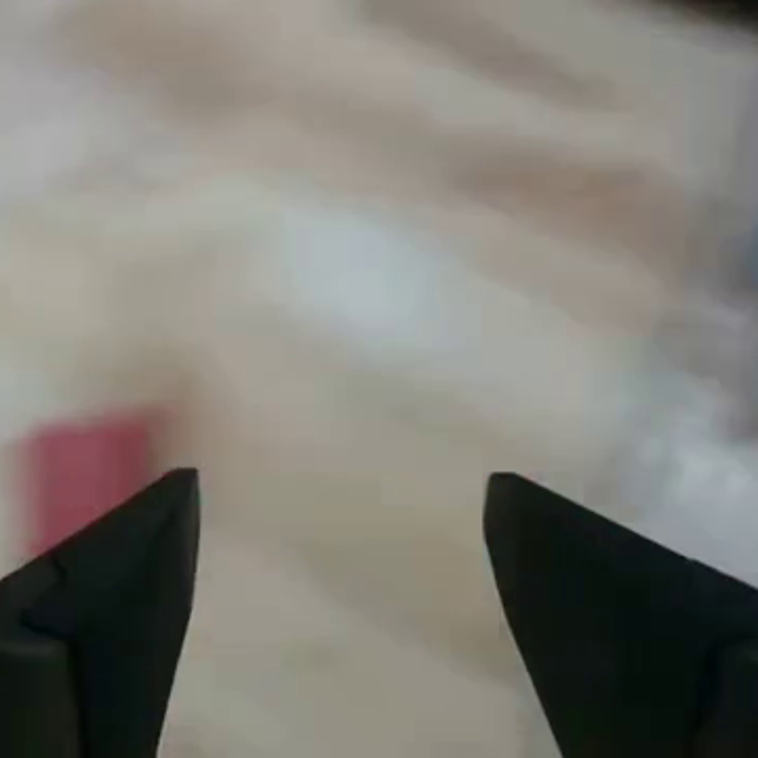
* **fingers to the red block at pixel x=85, y=464 forward along the gripper's pointing direction:** 11.8 centimetres.
* **the red block at pixel x=85, y=464 left-right offset relative to the gripper:** 8.0 centimetres to the left.
